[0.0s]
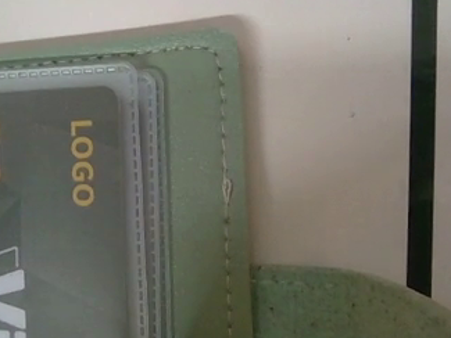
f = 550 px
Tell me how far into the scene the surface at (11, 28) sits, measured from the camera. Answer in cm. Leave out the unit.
10.7

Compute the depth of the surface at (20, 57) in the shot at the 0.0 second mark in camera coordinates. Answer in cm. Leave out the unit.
10.6

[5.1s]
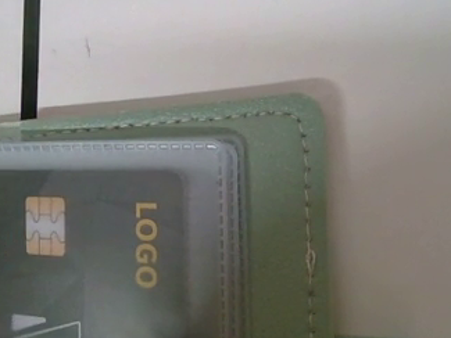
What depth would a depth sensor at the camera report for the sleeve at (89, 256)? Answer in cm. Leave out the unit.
9.7

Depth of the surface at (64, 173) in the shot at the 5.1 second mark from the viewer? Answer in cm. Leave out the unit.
9.9

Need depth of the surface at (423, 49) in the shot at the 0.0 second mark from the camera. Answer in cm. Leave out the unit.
9.4

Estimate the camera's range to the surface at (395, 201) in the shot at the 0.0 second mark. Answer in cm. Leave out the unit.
9.5

